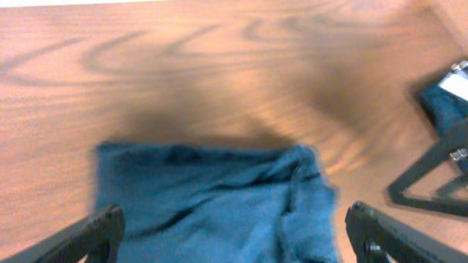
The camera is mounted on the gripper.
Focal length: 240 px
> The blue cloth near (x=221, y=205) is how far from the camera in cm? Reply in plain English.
Along the camera's viewing axis, the blue cloth near (x=221, y=205) is 25.6 cm out.
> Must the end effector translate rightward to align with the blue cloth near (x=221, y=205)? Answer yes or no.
No
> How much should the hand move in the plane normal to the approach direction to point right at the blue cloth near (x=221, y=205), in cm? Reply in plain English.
The alignment correction needed for the blue cloth near (x=221, y=205) in the tool frame is 1.5 cm to the left and 11.2 cm down.
